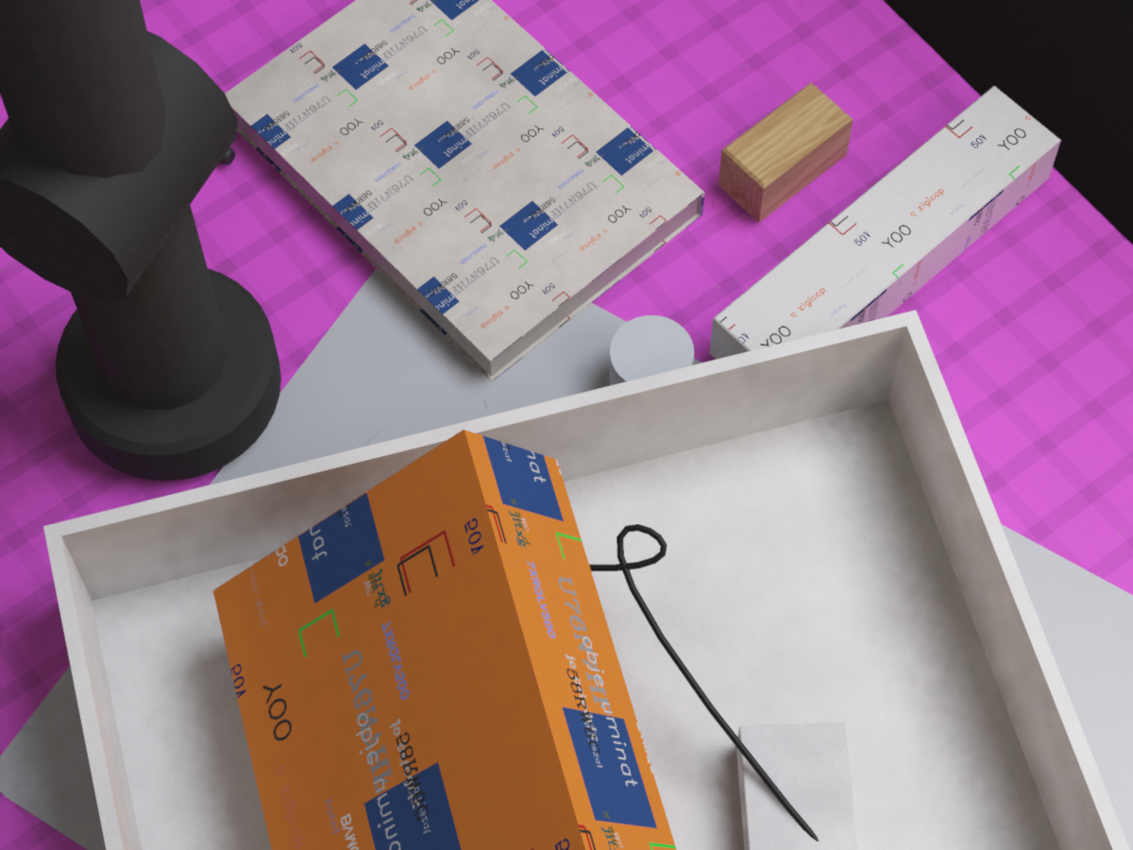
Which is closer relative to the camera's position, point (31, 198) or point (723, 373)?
point (31, 198)

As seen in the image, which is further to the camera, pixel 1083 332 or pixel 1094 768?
pixel 1083 332

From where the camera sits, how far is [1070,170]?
4.765 feet

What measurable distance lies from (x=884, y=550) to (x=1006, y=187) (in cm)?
19.4

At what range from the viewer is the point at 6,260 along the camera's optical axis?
3.866ft

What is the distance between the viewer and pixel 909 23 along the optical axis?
151.4 cm

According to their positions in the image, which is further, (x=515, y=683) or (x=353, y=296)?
(x=353, y=296)

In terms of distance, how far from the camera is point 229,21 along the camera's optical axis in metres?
1.244

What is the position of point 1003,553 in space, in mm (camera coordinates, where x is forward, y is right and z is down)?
(1020, 188, 55)

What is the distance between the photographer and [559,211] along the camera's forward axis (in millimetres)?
1163

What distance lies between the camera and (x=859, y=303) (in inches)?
44.17

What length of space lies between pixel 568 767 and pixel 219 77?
18.96 inches

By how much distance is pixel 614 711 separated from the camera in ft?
3.127

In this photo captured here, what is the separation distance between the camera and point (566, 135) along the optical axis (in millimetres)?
1183

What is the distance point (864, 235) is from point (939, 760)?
0.256 meters

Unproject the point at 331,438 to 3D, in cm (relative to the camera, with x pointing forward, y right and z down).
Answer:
(113.1, -11.2, 0.7)

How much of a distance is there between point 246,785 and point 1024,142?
486 mm
